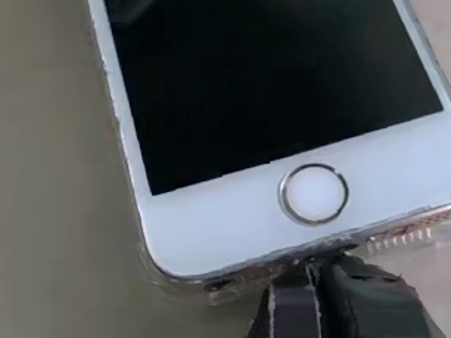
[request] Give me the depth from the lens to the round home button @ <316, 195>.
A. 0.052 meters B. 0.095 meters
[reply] B
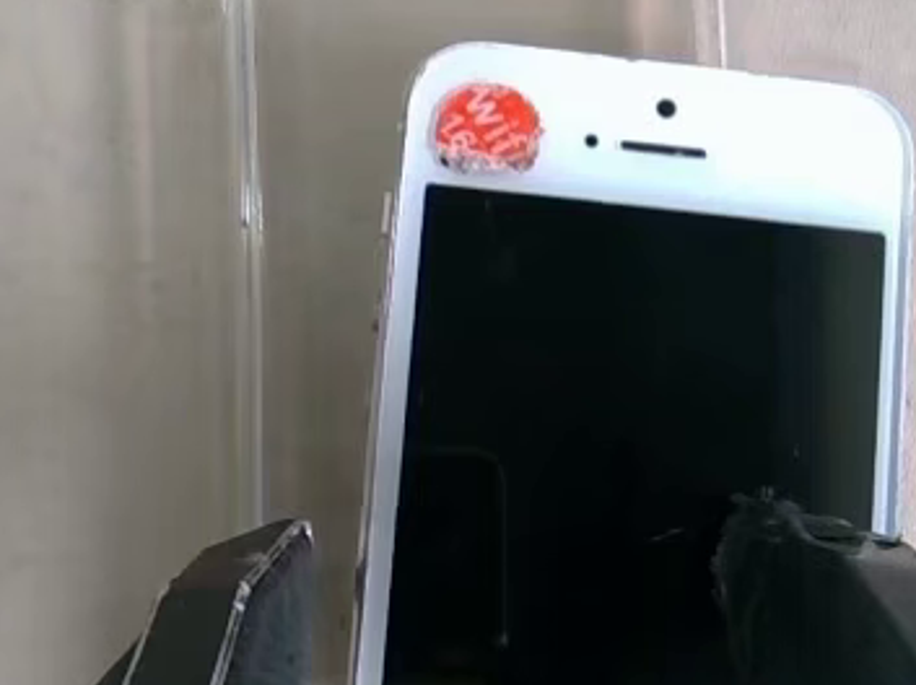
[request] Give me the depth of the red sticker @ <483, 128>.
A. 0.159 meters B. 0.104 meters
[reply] B
